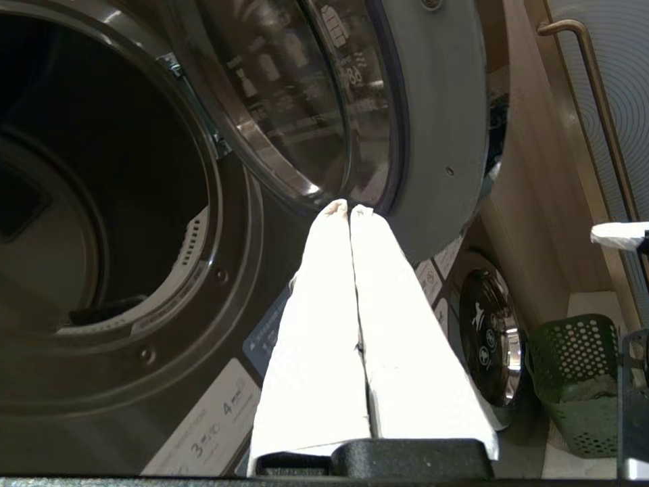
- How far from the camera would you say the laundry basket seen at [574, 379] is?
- 172.6 cm.
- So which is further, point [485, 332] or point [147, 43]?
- Point [485, 332].
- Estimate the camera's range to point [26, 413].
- 42.4 cm.
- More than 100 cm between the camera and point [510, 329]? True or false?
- True.
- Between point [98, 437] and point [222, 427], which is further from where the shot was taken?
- Point [222, 427].
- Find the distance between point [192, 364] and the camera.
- 58.3 cm.
